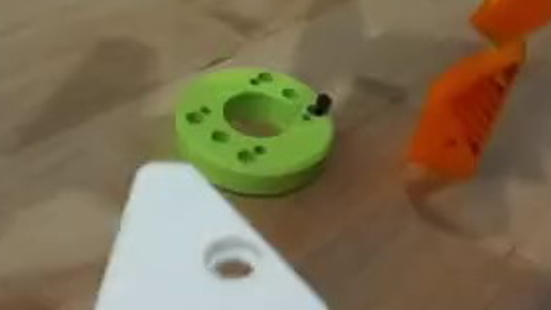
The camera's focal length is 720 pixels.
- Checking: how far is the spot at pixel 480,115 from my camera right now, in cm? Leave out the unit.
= 38.9
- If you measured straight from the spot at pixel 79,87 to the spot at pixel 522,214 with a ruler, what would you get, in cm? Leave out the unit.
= 26.4
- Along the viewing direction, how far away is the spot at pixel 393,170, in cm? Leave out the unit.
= 41.2
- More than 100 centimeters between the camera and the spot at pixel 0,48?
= Nope.
